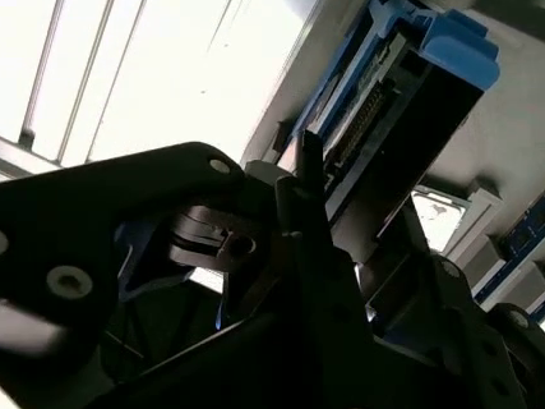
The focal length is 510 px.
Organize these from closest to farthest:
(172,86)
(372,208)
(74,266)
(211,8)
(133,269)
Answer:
(74,266) → (133,269) → (372,208) → (211,8) → (172,86)

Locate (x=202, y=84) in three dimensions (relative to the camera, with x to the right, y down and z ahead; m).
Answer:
(-0.038, -0.065, 0.280)

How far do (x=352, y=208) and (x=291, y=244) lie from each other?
1.53 inches

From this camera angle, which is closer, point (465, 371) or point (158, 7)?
point (465, 371)

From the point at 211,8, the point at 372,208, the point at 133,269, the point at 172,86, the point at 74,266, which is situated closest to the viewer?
the point at 74,266

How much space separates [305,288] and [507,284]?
25.6 centimetres

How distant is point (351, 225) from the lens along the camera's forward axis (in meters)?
0.13

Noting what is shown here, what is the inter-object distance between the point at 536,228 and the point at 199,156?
224mm

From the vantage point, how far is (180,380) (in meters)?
0.07

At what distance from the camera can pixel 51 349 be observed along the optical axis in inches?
2.62

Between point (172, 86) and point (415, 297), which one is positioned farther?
point (172, 86)

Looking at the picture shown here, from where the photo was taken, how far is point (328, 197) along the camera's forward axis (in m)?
0.13

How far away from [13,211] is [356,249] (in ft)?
0.28

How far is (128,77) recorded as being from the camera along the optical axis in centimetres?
28.3

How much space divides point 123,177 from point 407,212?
0.254 feet

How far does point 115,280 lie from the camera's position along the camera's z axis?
7.4cm

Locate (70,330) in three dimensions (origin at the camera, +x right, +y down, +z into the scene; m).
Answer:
(-0.026, 0.016, 0.065)

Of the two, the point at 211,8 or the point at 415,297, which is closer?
the point at 415,297

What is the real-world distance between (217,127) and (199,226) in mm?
186

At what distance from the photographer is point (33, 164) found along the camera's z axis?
1.028 feet

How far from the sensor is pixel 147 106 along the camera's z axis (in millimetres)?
290

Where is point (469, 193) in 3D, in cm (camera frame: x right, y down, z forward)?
(11.0, -0.6, 27.6)

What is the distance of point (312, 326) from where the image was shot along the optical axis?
0.08 m
